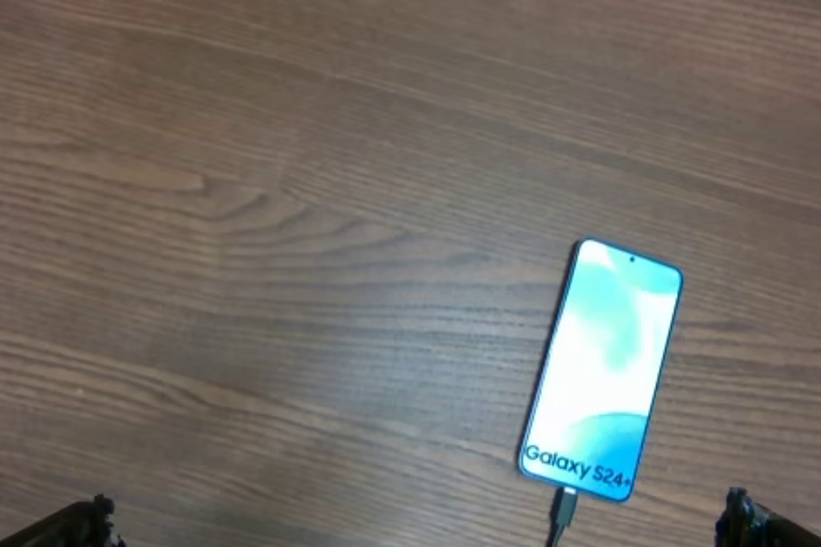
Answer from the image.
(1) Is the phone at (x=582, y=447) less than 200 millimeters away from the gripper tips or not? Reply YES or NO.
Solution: NO
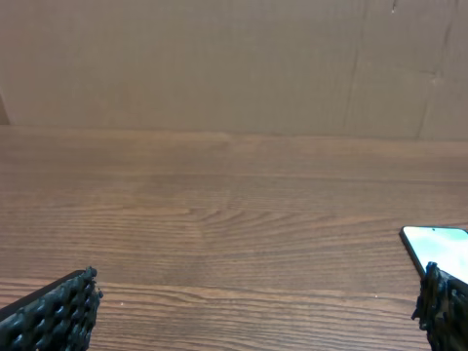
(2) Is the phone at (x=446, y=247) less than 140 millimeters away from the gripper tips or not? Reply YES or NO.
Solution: NO
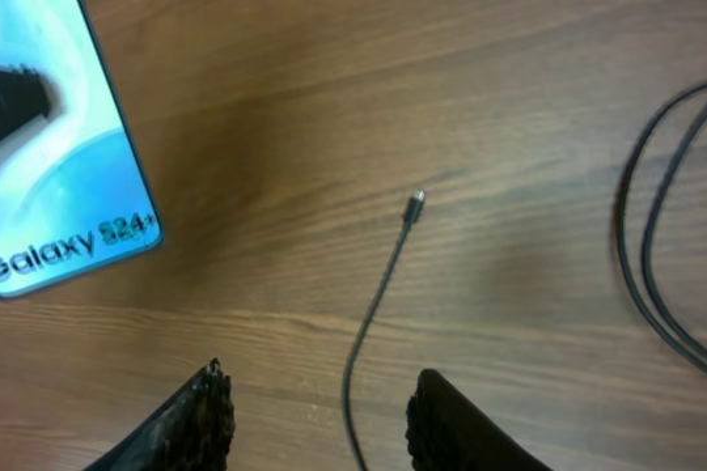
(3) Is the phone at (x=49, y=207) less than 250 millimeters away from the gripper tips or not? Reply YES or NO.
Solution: YES
